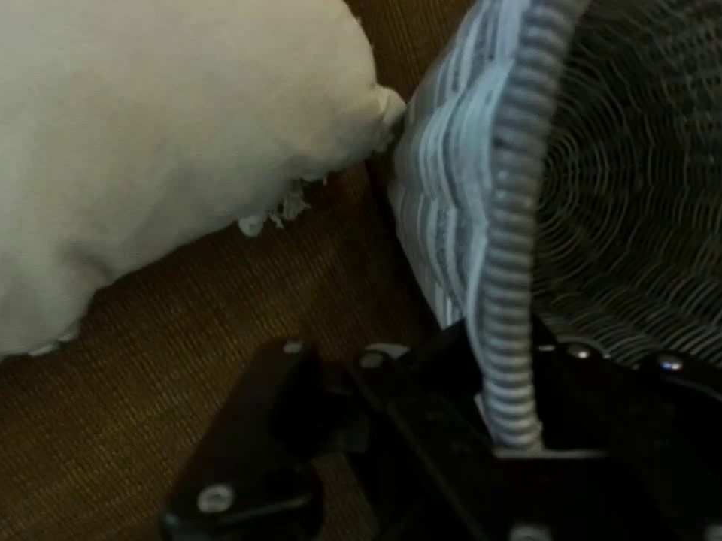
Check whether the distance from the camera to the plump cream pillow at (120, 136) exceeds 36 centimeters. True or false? False.
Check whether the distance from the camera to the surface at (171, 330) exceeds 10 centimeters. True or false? True.
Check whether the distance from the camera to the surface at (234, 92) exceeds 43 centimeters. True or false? False.
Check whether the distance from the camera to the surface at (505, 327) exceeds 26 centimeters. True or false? False.
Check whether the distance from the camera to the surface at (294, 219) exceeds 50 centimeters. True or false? False.
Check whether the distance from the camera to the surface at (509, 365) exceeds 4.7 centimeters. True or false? True.
